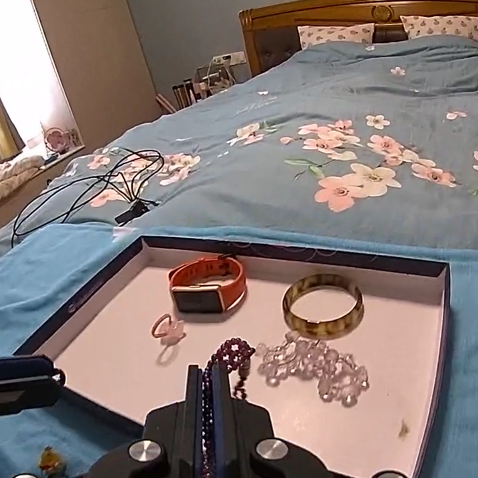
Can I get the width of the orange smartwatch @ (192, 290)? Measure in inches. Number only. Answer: 2.5
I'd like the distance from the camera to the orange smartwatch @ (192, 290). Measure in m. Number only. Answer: 0.307
